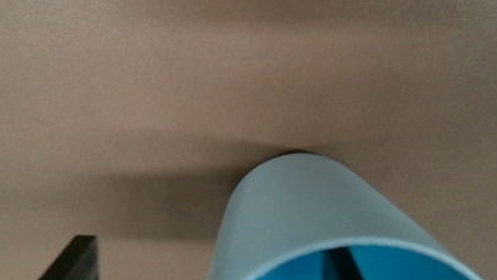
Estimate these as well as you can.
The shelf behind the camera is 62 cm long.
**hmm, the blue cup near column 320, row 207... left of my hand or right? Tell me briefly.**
Should be right.

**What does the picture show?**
A light blue cup on a plain brown surface, with a dark gripper finger reaching into it and another beside it.

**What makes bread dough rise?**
Yeast

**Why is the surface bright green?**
The surface isn't green; it is brown.

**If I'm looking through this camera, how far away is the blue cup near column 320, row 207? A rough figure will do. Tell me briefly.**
12 cm from the camera.

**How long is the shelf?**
The shelf is 62 cm long.

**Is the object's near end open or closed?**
Its near end is open.

